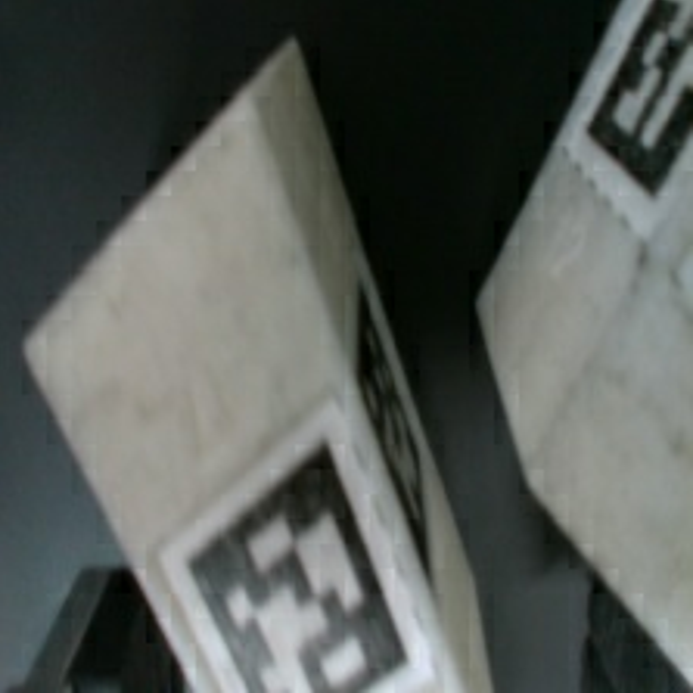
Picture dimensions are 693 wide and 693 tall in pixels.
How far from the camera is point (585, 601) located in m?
0.094

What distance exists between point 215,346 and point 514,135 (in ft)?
0.162

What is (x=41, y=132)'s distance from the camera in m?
0.078

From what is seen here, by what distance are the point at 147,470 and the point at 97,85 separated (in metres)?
0.040

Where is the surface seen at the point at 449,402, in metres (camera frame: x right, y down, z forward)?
(0.018, 0.006, 0.086)

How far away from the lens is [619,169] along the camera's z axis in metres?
0.065

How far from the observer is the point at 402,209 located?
0.079m

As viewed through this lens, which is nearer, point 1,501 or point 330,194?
point 330,194

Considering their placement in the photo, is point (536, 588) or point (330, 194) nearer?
point (330, 194)

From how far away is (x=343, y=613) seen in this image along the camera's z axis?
2.35 inches

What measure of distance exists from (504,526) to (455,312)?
0.026 metres

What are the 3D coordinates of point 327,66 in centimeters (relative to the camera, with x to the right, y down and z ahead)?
(-0.3, -2.4, 7.4)

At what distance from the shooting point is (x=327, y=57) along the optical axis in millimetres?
74

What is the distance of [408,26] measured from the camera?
0.237ft

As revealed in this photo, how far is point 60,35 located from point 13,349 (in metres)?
0.033

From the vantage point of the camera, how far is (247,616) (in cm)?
6.0

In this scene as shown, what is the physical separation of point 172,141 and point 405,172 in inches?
1.45

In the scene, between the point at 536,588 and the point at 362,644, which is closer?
the point at 362,644

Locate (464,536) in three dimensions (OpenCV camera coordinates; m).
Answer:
(0.022, 0.020, 0.092)

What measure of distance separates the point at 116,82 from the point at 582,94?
7.1 cm

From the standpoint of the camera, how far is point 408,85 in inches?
2.93
